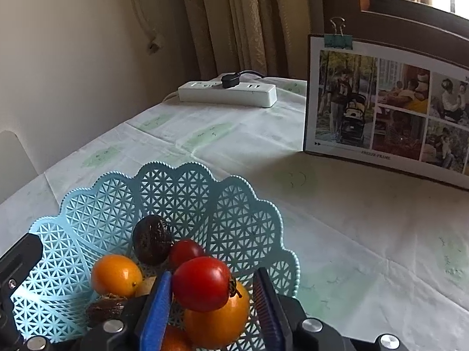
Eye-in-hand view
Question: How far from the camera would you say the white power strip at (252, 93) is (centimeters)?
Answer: It's 41.6 centimeters away.

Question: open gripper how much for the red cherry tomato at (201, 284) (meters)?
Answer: About 0.027 meters across.

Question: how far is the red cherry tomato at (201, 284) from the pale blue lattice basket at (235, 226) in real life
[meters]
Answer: Around 0.095 meters.

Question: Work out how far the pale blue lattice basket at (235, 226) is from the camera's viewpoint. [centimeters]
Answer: Close to 19.7 centimeters.

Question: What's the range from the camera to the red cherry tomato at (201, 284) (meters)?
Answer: It's 0.107 meters away.

